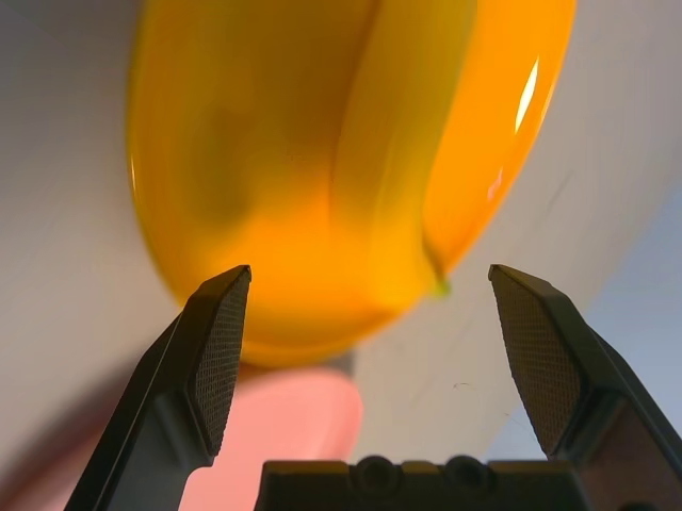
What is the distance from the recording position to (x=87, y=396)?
5.94 inches

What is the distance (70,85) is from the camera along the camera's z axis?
4.08 inches

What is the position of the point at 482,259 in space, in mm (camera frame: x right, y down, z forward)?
(106, 3, 302)

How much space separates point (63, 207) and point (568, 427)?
135 mm

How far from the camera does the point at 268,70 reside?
0.131m

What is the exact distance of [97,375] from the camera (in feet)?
0.489

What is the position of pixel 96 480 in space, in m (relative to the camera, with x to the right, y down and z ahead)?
(-0.037, 0.035, 0.064)

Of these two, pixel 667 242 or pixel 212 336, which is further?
pixel 667 242

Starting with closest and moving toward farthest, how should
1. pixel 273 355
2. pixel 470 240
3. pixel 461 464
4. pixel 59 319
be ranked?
pixel 461 464 < pixel 59 319 < pixel 273 355 < pixel 470 240

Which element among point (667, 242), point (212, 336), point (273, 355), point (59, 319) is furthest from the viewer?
point (667, 242)

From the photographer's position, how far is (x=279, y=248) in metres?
0.166

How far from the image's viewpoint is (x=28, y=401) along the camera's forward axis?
0.138 m

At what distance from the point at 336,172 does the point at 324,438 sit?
19.0cm

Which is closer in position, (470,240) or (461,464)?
(461,464)

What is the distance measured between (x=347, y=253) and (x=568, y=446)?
117 millimetres

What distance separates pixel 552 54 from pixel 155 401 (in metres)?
0.237

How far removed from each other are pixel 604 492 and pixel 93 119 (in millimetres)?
145

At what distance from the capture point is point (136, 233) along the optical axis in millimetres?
133

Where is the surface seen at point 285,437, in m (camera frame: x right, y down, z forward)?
(-0.030, 0.107, 0.246)

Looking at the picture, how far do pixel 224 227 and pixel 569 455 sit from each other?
0.391 ft

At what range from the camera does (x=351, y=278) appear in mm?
195

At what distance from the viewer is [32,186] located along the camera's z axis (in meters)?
0.109
